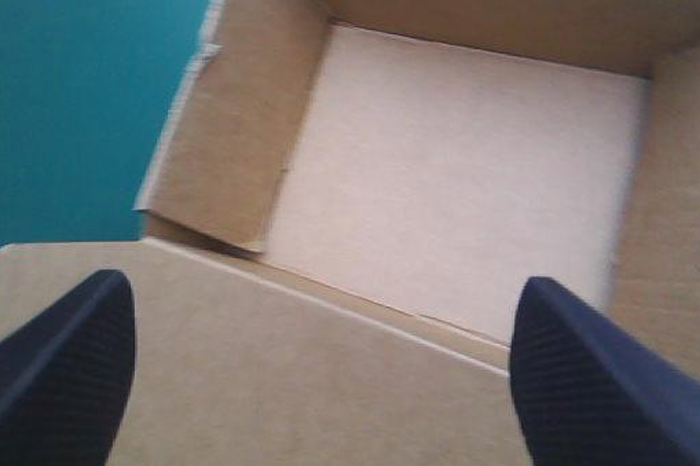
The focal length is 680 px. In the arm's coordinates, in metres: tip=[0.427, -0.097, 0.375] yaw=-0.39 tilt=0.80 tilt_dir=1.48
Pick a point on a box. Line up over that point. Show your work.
Box: at (410, 129)
Spot straight below the gripper: (448, 387)
Offset right in the picture ≈ -0.023 m
Offset up in the picture ≈ 0.162 m
Picture right, in the arm's axes = (cos(yaw), sin(yaw)) = (cos(-0.39), sin(-0.39)) = (0.925, -0.380)
Picture up, in the arm's axes = (-sin(yaw), cos(yaw)) = (0.380, 0.925)
Move = offset right × picture right + offset up × picture up = -0.023 × (0.925, -0.380) + 0.162 × (0.380, 0.925) = (0.040, 0.159) m
New position = tip + move = (0.427, -0.097) + (0.040, 0.159) = (0.467, 0.062) m
Distance to move = √(0.040² + 0.159²) = 0.164 m
Lined up before moving (within 0.02 m)? 0.164 ≥ 0.02, so no
